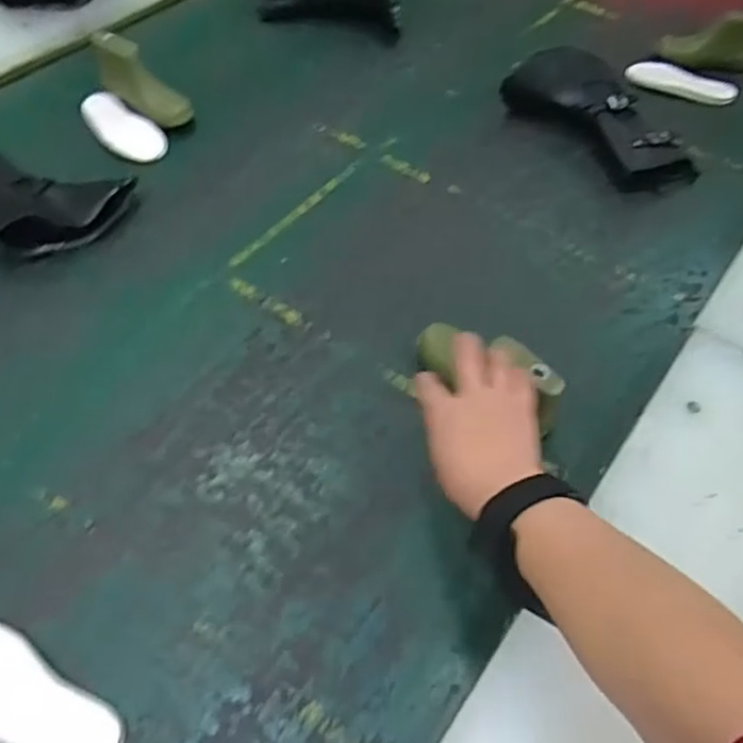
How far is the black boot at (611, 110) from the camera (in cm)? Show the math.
Opposite edges: (524, 59), (691, 180)
Real size ≈ 25.9 cm
Apparent size = √((691 − 524)² + (180 − 59)²) = 206 px
Focal length ≈ 730 px
Distance = focal length × real size ÷ apparent size = 730 × 25.9 ÷ 206 = 91.8 cm
